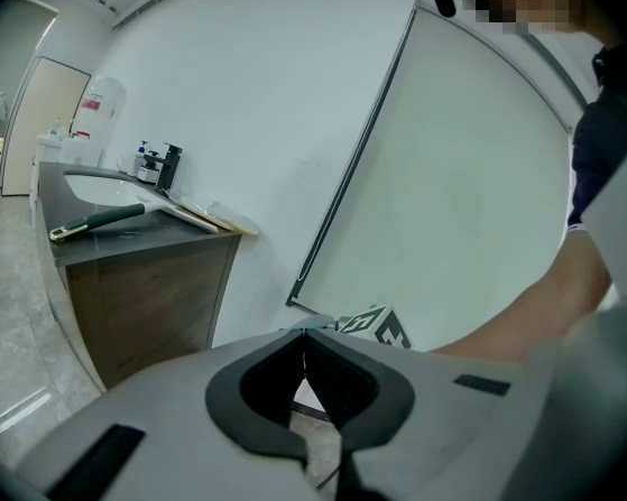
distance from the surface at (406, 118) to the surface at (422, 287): 80 centimetres
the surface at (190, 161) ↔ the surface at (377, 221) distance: 82 centimetres
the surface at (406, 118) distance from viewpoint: 60 centimetres
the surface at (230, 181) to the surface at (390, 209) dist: 65 centimetres
